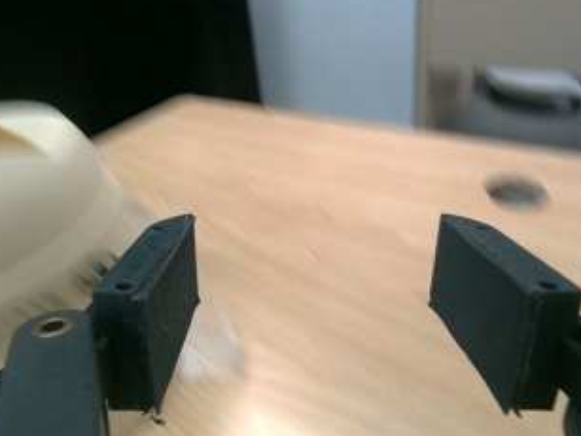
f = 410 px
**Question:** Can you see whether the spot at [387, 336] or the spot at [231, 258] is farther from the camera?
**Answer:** the spot at [231, 258]

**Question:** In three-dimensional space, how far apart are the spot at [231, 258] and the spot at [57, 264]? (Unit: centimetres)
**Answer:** roughly 19.1 centimeters

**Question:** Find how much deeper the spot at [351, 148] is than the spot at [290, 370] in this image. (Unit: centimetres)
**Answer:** roughly 21.9 centimeters

